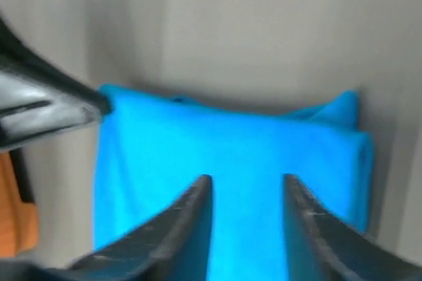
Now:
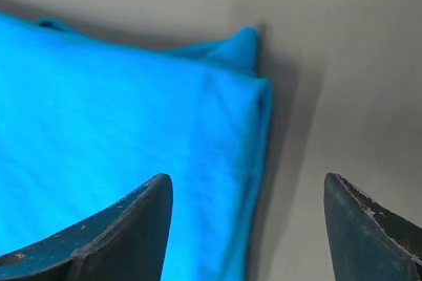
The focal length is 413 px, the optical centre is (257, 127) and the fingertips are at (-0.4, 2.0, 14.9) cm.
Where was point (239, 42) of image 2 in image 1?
[340, 103]
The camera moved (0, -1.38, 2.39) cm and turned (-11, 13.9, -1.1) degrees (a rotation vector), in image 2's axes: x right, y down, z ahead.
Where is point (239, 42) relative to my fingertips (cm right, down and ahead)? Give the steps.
In image 1: (340, 103)
Lens distortion: small
With the camera's turn undone = (340, 103) rotated by (11, -13.9, 1.1) degrees = (241, 23)
Shift in y = 23 - 42 = -19 px
Pixels from centre = 23 - 127 = -104 px
Depth = (focal length * move down - pixels from centre * move ahead) / shift = (413 * (-1.38) - (-104) * 2.39) / (-19) = (-569.94 - (-248.56)) / (-19) = -321.38 / (-19) = 16.9 cm
Right of the camera = (x - centre x) * depth / focal length = (239 - 257) * 16.9 / 413 = -0.7 cm
Down from the camera = (y - centre y) * depth / focal length = (42 - 127) * 16.9 / 413 = -3.5 cm
From the fingertips = (right, down, depth) - fingertips = (-0.7, -3.5, 16.9) - (-0.4, 2.0, 14.9) = (-0.3, -5.5, 2.0) cm
Between the fingers? no
